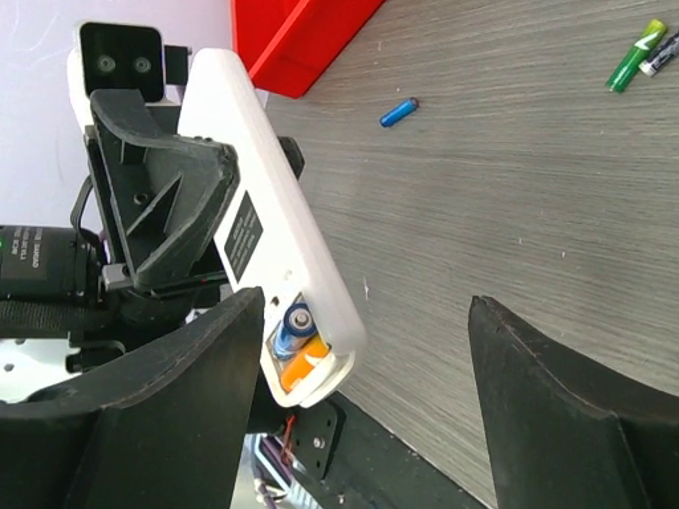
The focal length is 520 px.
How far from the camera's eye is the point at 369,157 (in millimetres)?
499

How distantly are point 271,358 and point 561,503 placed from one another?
4.77 inches

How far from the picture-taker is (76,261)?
0.980ft

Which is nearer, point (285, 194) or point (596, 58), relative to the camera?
point (285, 194)

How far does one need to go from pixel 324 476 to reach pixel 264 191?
378 mm

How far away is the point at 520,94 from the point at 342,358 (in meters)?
0.28

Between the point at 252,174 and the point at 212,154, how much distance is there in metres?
0.01

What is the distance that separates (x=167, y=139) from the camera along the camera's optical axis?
20.5 cm

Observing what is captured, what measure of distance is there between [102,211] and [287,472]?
38.2 cm

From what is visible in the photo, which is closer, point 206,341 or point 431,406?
point 206,341

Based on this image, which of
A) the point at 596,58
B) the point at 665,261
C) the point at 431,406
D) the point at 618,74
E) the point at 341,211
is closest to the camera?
the point at 665,261

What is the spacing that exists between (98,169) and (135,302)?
0.298 feet

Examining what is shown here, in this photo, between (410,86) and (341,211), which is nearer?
(410,86)

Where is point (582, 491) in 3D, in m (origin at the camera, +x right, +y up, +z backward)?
(0.033, -0.032, -0.068)

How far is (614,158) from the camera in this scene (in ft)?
0.97

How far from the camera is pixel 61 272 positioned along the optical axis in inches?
11.56

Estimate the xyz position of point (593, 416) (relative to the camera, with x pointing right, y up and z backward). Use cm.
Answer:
(3.3, -2.1, -6.5)

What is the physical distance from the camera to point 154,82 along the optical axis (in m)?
0.29

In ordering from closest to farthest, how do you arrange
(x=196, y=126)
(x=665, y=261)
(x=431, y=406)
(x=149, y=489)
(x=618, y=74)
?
(x=149, y=489) < (x=196, y=126) < (x=665, y=261) < (x=618, y=74) < (x=431, y=406)

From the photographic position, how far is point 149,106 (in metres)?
0.27

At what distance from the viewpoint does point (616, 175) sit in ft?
0.96

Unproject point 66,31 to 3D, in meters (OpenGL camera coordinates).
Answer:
(-0.325, 0.267, -0.631)

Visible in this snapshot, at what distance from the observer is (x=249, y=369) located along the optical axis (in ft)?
0.45
